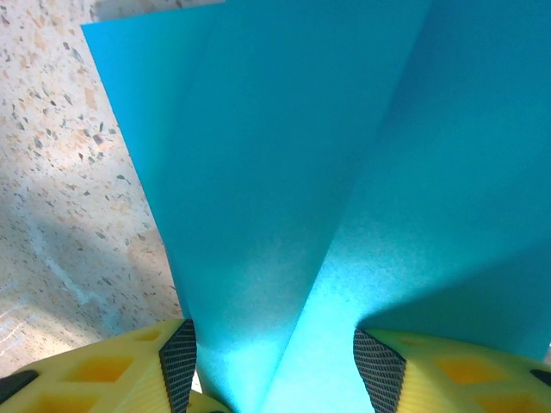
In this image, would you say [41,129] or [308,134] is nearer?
[308,134]

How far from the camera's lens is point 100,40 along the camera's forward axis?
0.072 meters

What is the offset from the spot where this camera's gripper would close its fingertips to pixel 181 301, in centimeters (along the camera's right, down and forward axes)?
(-3.4, -0.3, 2.2)

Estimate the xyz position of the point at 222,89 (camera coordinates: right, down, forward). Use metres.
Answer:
(-0.011, -0.023, 0.065)

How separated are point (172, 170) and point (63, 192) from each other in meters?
0.056

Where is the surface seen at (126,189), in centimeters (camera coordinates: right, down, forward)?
(-4.4, -0.6, 9.8)

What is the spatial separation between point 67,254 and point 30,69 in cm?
7.7

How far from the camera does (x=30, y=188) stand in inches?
4.79

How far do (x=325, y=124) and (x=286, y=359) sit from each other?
0.075 meters

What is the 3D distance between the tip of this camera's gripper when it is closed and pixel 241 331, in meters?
0.017

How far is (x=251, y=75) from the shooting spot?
0.061m

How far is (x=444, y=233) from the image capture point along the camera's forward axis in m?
0.063

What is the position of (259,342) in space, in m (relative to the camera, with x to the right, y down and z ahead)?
(-0.005, 0.041, 0.103)

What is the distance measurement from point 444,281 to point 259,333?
2.20 inches

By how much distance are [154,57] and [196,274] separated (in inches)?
2.34

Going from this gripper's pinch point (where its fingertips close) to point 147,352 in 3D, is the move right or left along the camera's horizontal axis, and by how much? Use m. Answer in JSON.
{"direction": "left", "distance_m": 0.028}

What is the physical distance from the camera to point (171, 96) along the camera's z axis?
7.1 cm

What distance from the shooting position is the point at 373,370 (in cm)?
8.7

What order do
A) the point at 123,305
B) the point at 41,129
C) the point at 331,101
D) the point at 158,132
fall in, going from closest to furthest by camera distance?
the point at 331,101 < the point at 158,132 < the point at 41,129 < the point at 123,305

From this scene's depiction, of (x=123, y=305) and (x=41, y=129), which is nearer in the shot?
(x=41, y=129)

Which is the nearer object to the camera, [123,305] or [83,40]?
[83,40]

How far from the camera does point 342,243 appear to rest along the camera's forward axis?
73 millimetres

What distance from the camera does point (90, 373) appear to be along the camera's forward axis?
68 mm

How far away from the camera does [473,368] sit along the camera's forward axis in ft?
0.215

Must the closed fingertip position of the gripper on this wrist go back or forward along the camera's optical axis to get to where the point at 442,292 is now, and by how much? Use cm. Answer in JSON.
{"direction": "back", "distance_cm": 2.4}

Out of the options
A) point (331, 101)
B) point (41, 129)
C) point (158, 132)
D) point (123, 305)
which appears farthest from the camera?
point (123, 305)

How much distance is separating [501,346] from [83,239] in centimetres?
13.2
